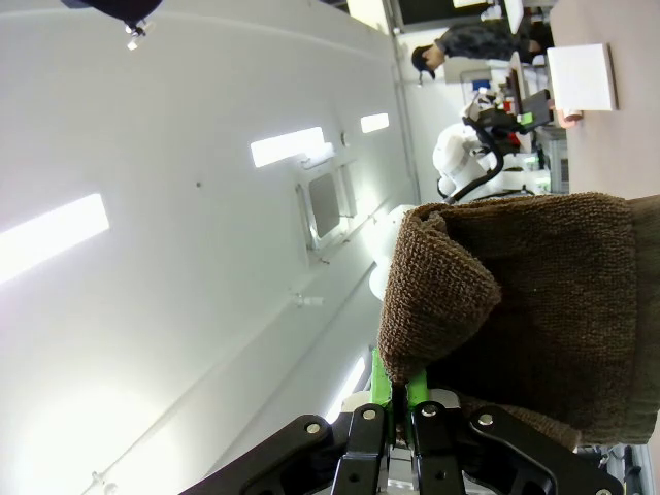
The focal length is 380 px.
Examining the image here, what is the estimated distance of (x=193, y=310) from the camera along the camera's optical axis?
2.012 m

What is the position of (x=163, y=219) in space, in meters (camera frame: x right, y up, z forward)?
(-0.840, 0.208, 1.835)

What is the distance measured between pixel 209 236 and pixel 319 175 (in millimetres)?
1441

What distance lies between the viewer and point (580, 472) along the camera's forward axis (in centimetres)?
6.0

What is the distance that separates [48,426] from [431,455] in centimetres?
177.1

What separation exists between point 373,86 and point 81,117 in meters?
4.124

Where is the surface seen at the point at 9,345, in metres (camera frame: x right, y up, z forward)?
(-1.245, -0.344, 1.082)

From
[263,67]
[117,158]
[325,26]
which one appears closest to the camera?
[117,158]

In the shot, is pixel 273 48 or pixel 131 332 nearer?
pixel 131 332

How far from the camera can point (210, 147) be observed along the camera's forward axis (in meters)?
2.135

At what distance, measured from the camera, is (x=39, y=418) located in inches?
45.50

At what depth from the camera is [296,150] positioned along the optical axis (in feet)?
9.771

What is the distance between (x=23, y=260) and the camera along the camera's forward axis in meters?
1.154

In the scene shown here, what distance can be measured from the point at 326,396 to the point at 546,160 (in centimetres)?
265.7

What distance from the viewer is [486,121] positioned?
851mm

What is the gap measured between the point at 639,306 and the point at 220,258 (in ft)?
7.363

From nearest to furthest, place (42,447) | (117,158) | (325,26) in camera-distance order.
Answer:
(42,447) → (117,158) → (325,26)

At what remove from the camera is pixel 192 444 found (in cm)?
189.6

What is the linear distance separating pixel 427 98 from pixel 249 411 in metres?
5.445

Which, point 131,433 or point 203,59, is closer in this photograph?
point 131,433

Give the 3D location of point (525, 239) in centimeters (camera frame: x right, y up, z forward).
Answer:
(6.8, 0.7, 11.6)

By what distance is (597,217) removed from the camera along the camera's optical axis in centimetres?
10.4

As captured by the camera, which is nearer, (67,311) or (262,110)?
(67,311)
